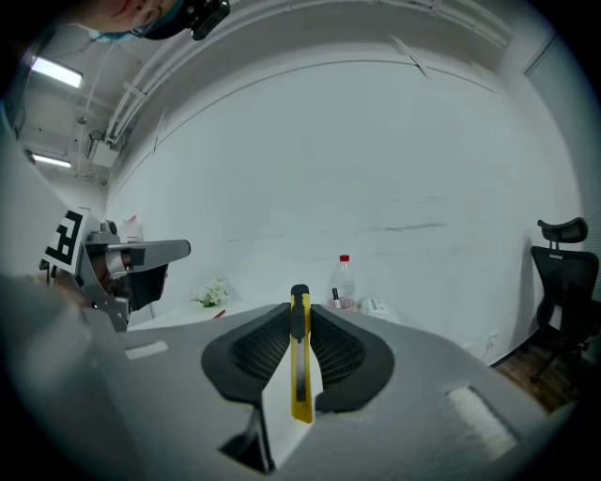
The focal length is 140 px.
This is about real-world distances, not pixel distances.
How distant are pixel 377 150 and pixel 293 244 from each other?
531 mm

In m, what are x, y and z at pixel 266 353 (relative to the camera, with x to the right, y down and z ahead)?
(-0.022, 0.073, 0.074)

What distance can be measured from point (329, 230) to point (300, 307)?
46.6cm

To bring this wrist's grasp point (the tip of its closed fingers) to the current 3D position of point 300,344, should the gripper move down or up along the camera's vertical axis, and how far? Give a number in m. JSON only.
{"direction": "down", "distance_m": 0.027}

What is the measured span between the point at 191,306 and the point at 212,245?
33.2 cm

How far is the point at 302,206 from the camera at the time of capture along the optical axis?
57.5 centimetres

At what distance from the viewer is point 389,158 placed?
481mm

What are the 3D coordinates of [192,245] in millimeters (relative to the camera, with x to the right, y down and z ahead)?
(-674, 48, 750)

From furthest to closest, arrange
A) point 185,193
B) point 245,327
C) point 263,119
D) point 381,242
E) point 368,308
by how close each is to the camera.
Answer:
point 185,193 → point 263,119 → point 381,242 → point 368,308 → point 245,327

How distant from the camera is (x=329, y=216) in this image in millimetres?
548

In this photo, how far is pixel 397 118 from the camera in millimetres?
458

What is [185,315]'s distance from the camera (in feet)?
1.493

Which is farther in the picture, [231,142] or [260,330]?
[231,142]

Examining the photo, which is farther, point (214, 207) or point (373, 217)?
point (214, 207)

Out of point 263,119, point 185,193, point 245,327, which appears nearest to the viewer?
point 245,327

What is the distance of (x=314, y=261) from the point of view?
1.843ft

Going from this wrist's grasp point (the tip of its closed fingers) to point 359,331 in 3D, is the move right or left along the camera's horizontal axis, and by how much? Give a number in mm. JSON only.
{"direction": "right", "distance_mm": 38}

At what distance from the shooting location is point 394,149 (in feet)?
1.550

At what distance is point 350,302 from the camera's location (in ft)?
1.294

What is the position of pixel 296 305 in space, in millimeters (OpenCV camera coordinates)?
(-4, 52, 103)

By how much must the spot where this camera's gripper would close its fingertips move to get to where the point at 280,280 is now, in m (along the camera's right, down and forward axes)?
(-0.084, 0.132, 0.490)

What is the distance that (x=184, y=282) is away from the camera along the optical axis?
0.778m

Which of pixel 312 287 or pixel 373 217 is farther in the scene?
pixel 312 287

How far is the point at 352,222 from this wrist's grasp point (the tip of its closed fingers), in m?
0.478

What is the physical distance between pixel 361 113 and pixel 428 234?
0.606 m

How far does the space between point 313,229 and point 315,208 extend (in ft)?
0.288

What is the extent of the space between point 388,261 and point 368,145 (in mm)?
482
